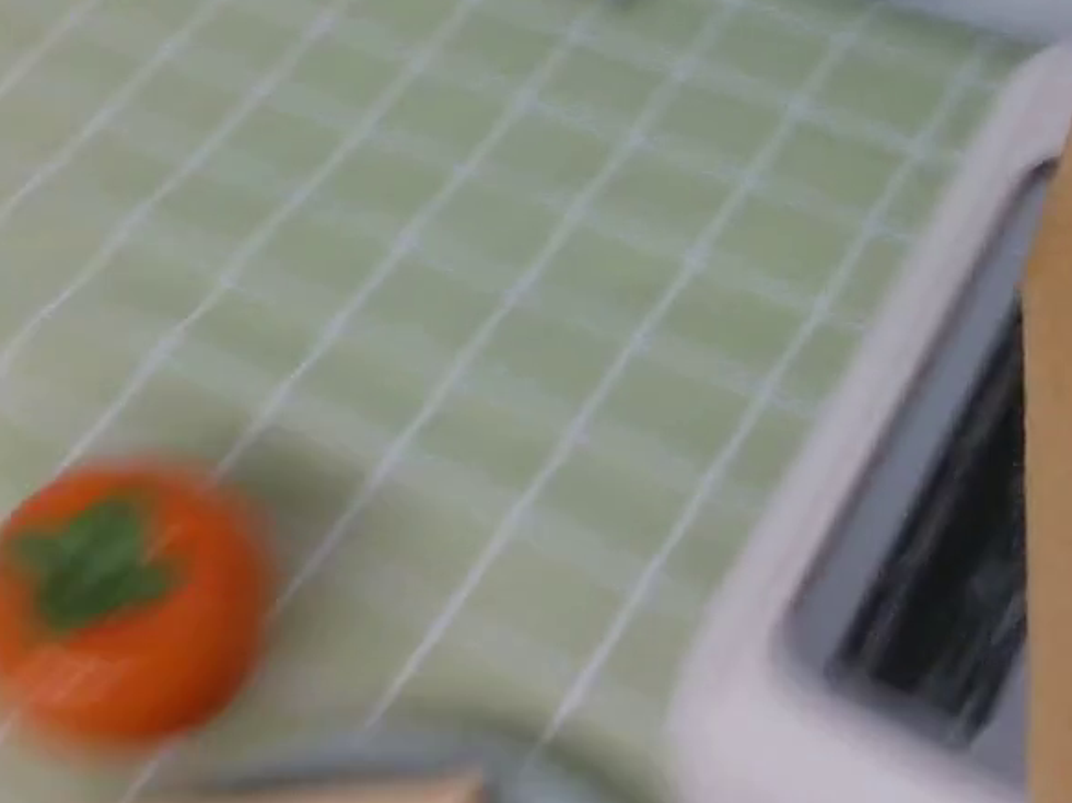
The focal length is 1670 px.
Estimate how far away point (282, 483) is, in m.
0.54
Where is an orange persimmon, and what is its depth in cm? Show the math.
Pixel: (115, 610)
Edges: (120, 459), (120, 744)
Apparent size = 744 - 459 = 285 px
Physical size: about 8.3 cm
Depth = focal length * physical size / apparent size = 1670 * 8.3 / 285 = 48.6 cm
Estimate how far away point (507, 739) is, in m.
0.48
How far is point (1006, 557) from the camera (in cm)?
31.8
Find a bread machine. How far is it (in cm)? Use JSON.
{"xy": [851, 689], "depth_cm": 30.4}
